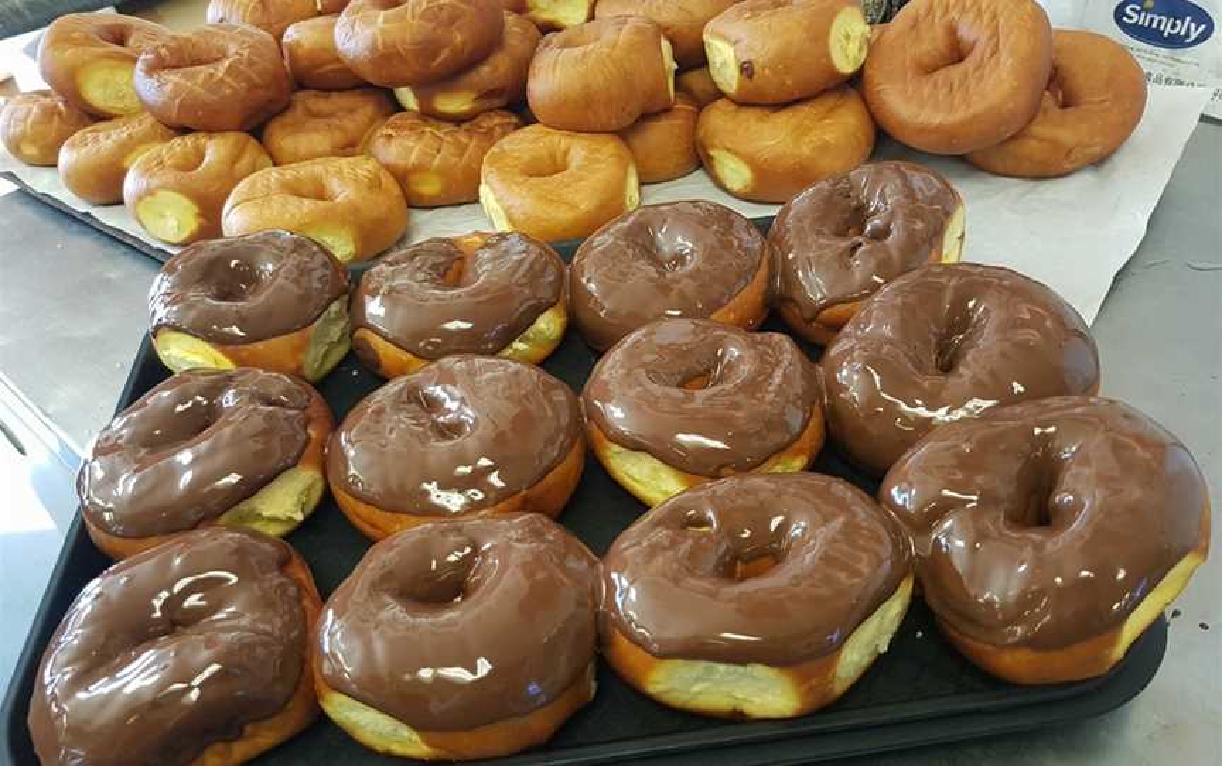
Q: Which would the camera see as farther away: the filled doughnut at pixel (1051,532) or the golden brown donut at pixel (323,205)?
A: golden brown donut
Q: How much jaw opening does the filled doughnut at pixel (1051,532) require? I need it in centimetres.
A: 9.9
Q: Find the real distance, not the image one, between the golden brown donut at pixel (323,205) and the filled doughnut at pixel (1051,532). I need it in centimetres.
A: 41.0
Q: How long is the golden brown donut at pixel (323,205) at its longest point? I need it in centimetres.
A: 9.2
